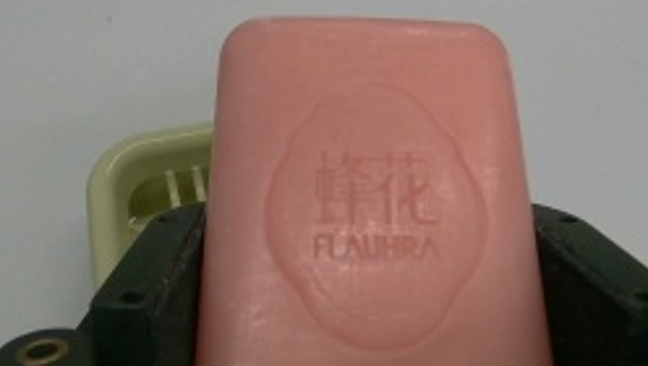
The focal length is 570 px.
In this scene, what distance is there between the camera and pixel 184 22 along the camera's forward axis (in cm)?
25.1

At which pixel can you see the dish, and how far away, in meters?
(142, 176), 0.179 meters

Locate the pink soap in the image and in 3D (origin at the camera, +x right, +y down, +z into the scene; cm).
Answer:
(369, 252), at (0.6, 0.9, 7.1)

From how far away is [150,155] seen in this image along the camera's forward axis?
0.582 feet

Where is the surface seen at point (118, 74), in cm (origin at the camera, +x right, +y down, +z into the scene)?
(-8.5, -4.5, 23.2)

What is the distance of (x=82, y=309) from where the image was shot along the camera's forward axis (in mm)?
179

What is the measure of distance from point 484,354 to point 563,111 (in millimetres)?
199

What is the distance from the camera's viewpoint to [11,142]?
21.0 cm

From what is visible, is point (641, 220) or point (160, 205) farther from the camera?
point (641, 220)

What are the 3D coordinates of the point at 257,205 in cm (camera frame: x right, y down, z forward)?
(-0.9, 0.3, 7.4)

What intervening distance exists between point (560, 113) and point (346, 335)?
204 mm

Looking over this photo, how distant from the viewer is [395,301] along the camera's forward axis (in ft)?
0.227

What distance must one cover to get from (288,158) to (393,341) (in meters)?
0.027

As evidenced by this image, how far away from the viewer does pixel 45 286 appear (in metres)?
0.182

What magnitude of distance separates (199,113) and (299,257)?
0.165 meters

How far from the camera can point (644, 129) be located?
241mm

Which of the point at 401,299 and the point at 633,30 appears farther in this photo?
the point at 633,30

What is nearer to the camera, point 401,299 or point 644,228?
point 401,299

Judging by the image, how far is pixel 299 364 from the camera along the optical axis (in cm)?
6.7
